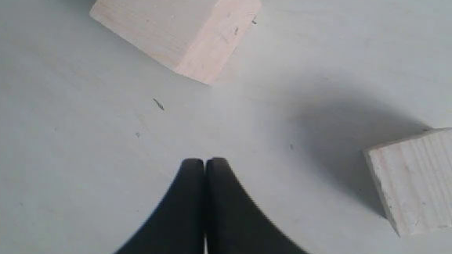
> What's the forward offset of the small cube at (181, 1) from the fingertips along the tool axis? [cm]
15.2 cm
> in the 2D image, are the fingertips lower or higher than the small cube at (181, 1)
lower
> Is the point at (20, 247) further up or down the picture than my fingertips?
down
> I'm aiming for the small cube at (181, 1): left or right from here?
left
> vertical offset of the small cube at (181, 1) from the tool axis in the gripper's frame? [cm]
3.4 cm up
